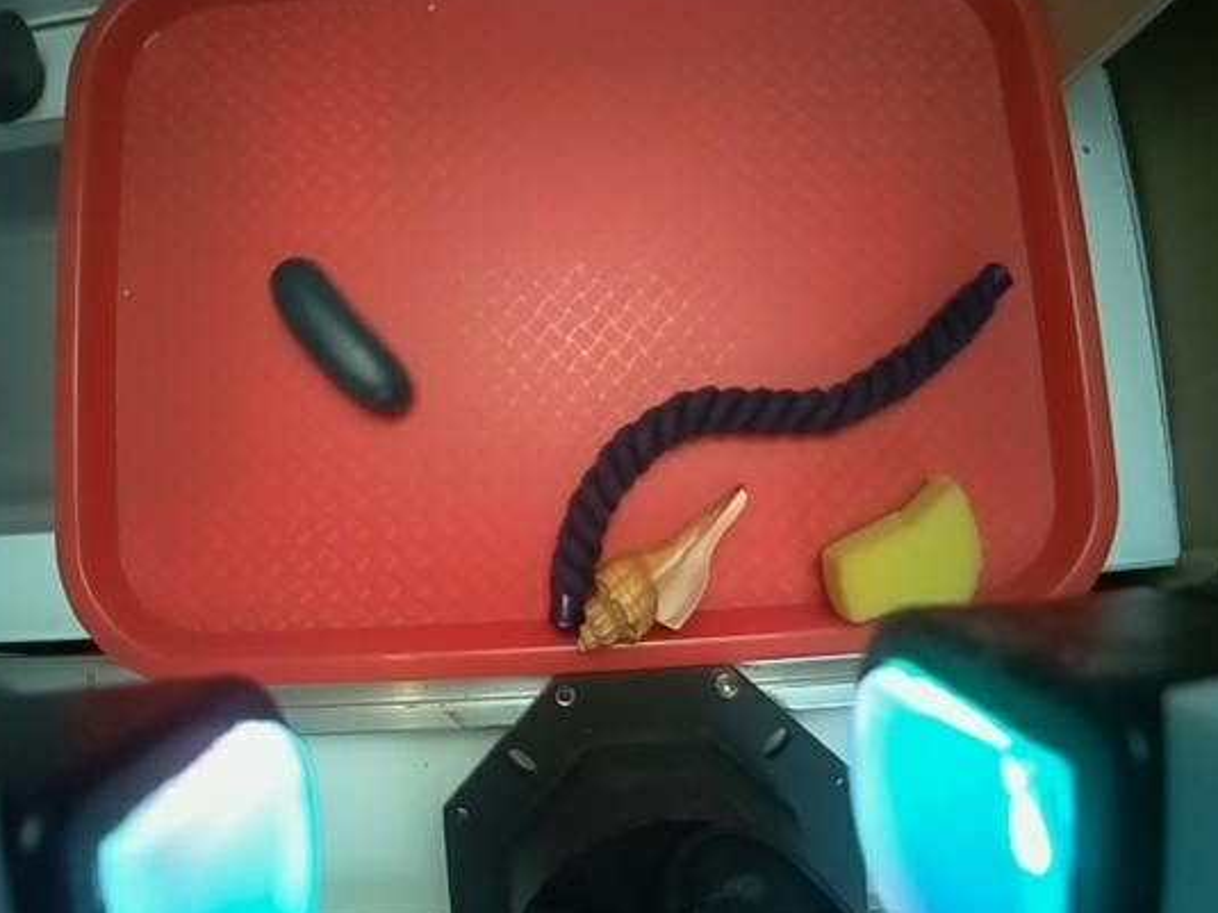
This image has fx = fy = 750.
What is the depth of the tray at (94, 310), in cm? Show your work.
Physical size ≈ 40.8 cm
Edge pixels: (57, 329), (1086, 264)
Size in pixels = √((1086 − 57)² + (329 − 264)²) = 1031 px
Distance from the camera = focal length × physical size / size in pixels = 750 × 40.8 / 1031 = 29.7 cm
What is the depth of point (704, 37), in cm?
31.1
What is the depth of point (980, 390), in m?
0.299
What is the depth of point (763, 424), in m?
0.284
